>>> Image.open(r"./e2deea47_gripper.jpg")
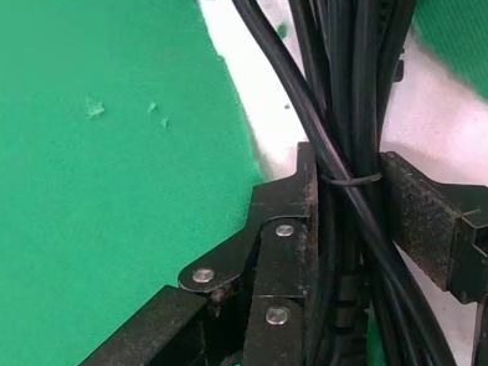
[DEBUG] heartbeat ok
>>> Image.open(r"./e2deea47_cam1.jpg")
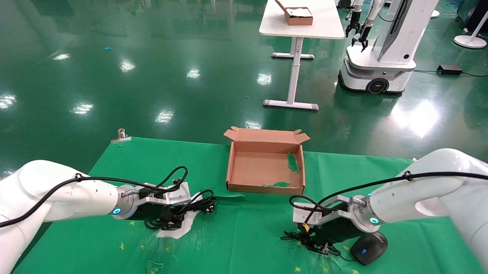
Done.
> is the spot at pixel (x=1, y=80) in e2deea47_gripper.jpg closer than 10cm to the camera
No
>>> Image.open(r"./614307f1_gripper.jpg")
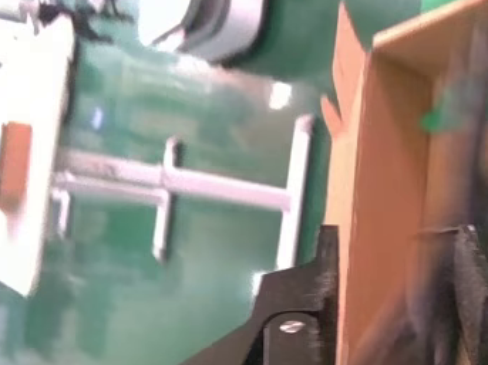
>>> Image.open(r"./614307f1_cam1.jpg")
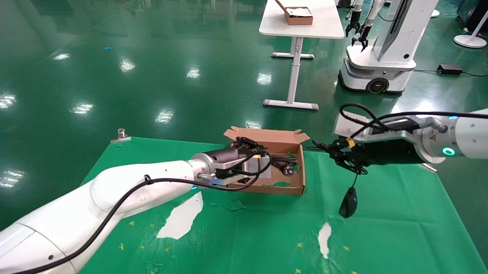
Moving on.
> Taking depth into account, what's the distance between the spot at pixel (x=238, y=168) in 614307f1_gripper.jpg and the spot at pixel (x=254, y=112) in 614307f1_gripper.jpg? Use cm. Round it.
19cm
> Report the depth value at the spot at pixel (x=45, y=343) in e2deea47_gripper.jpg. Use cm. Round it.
24cm
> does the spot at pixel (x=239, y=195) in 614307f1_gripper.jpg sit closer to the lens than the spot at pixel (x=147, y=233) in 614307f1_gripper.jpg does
Yes
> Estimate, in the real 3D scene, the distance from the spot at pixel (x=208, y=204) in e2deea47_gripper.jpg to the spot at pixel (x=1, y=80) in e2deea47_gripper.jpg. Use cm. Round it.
10cm
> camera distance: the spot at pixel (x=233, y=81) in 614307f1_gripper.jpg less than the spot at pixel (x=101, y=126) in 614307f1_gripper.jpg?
Yes
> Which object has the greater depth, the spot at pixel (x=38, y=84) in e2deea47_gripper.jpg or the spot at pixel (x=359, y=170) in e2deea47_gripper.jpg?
The spot at pixel (x=38, y=84) in e2deea47_gripper.jpg
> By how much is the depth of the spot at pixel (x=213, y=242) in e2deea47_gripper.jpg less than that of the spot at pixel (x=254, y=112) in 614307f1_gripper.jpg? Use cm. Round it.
193cm
